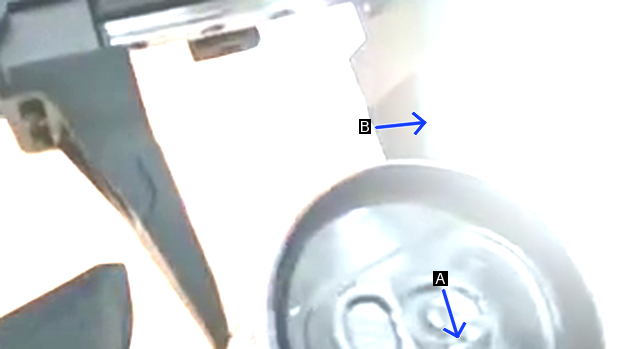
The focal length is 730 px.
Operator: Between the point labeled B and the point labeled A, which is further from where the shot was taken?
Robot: the point labeled B
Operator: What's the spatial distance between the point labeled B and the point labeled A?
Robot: about 9.4 cm
